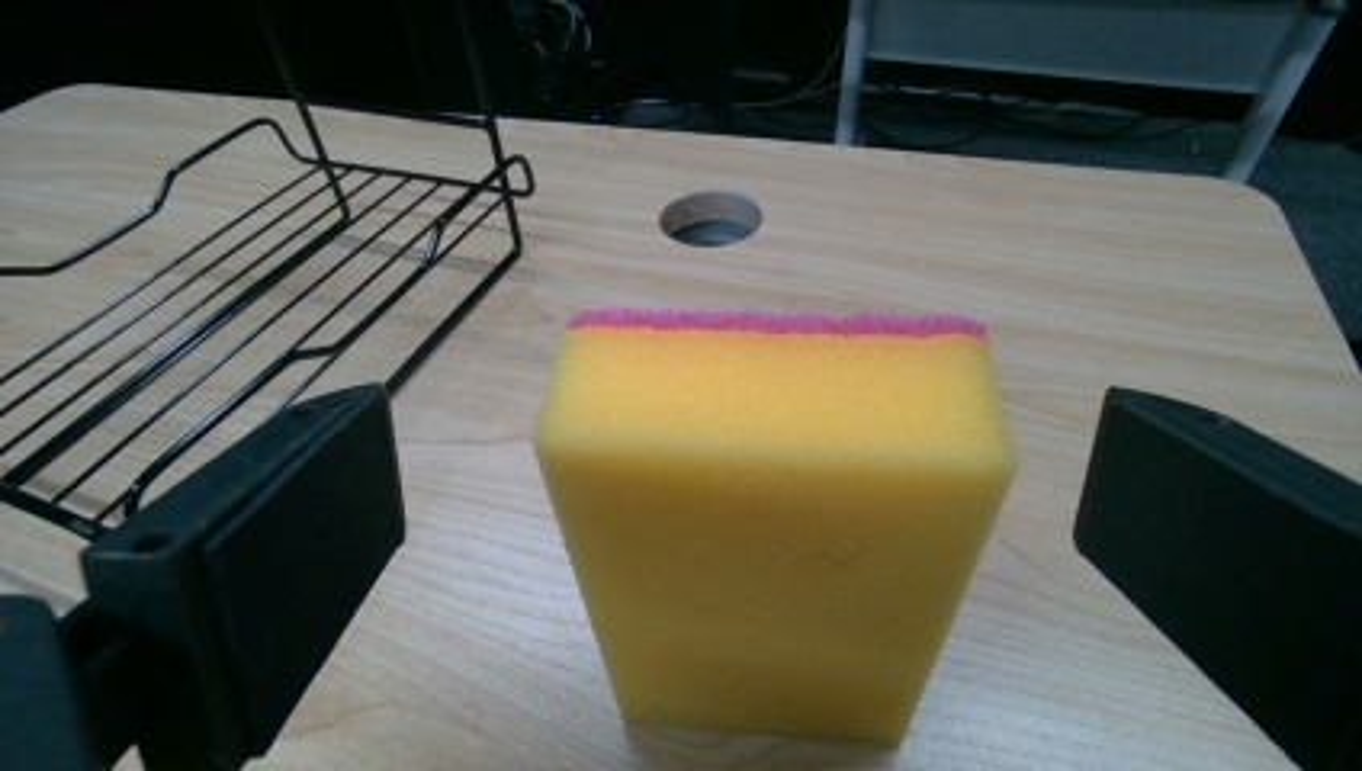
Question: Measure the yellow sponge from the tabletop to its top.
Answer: 11.1 centimetres

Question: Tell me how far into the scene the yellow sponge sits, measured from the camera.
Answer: 10.8 centimetres

